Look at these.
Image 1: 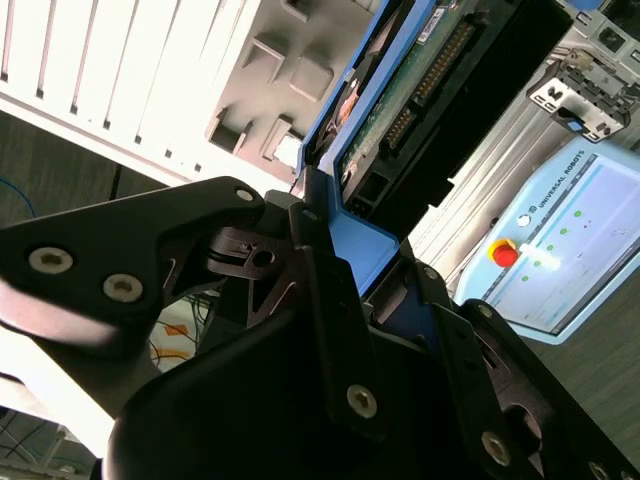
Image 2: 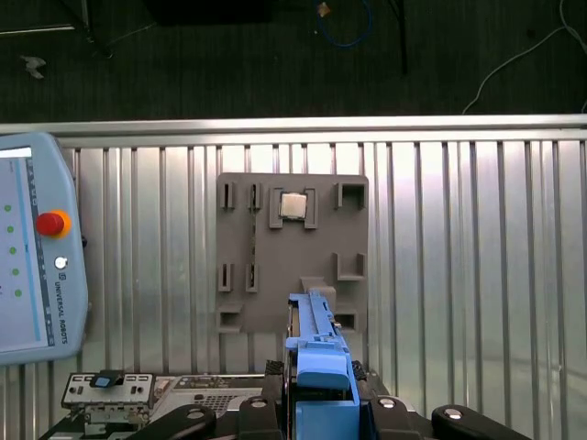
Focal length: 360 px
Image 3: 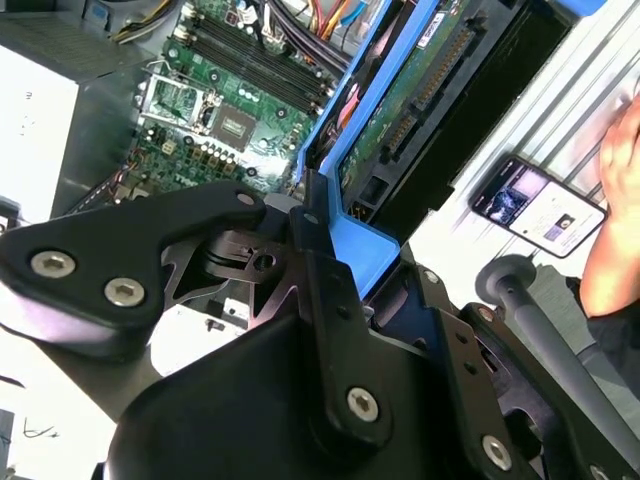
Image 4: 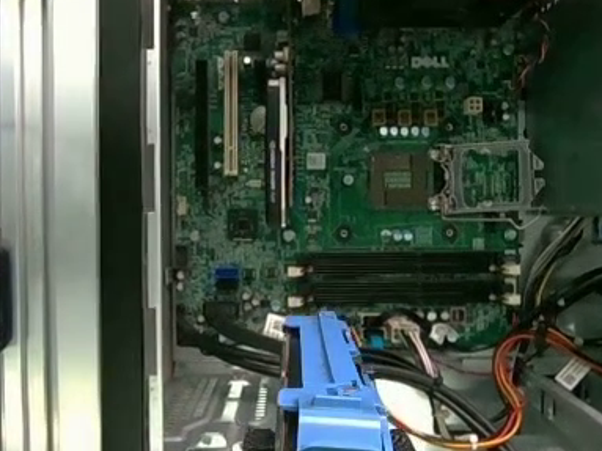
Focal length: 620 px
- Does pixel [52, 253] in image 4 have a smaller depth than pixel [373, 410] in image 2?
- no
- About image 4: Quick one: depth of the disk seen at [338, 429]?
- 122 mm
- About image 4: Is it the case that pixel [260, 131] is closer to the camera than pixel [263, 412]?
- no
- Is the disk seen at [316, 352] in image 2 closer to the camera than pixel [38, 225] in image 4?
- yes
